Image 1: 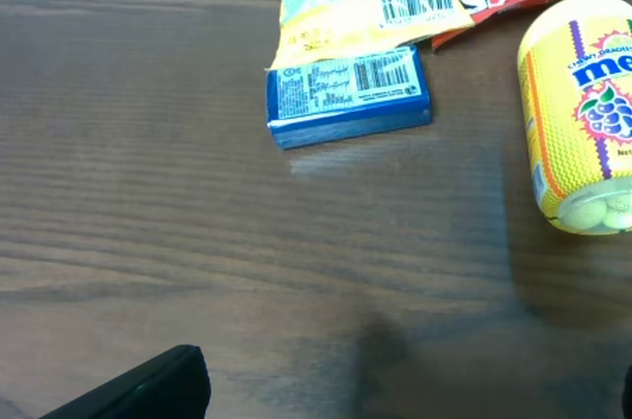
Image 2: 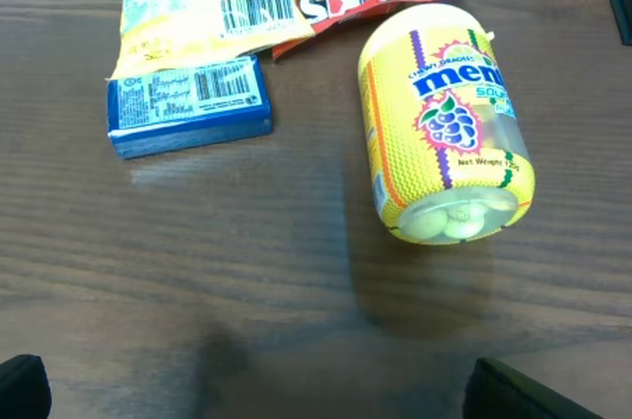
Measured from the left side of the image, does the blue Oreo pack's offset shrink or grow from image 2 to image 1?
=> grow
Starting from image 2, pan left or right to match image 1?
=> left
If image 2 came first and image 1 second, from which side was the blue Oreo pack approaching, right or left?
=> left
